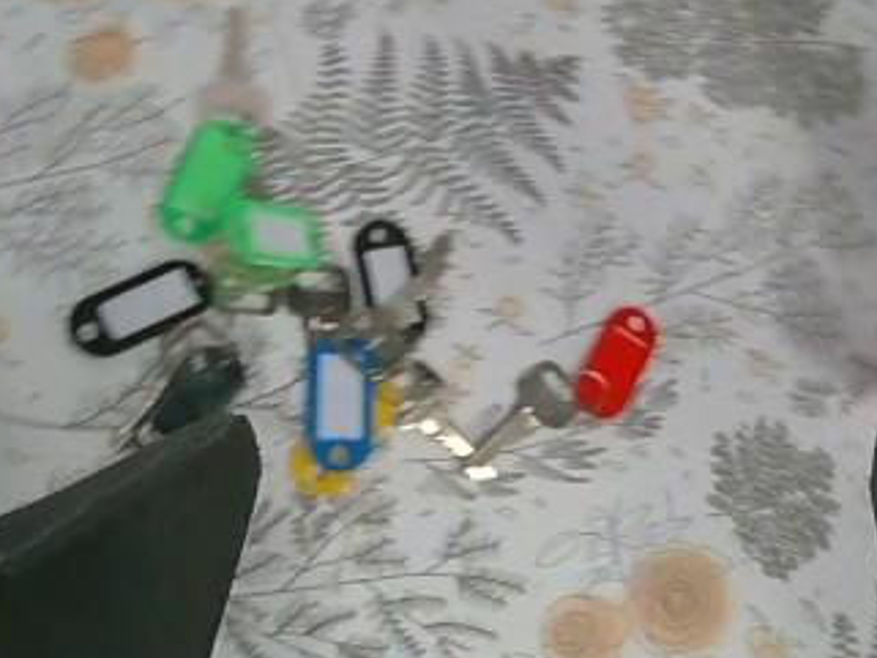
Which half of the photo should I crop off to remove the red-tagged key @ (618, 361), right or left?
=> right
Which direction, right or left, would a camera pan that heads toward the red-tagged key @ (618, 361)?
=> right
